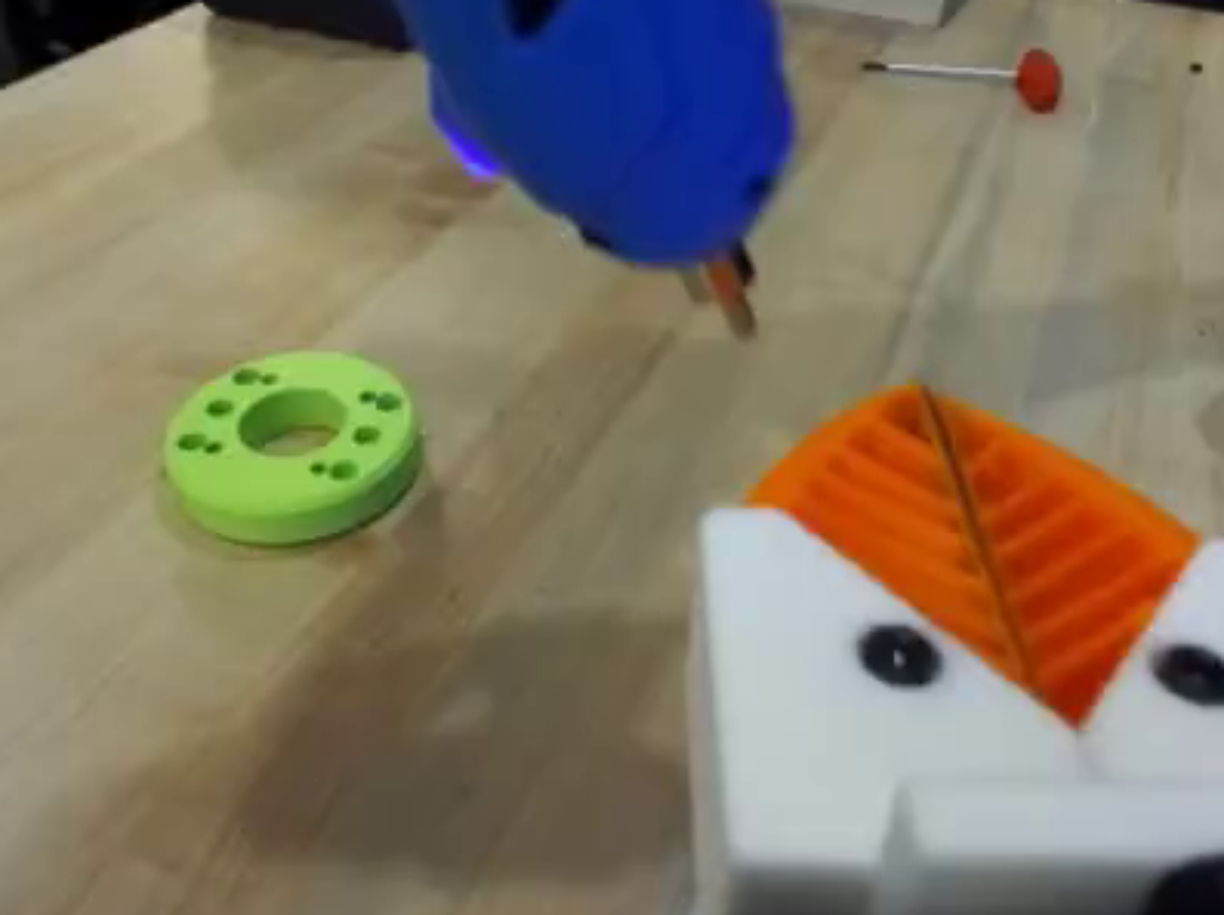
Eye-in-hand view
| the lime-green disc located at x=294, y=435 - width | 0.085 m |
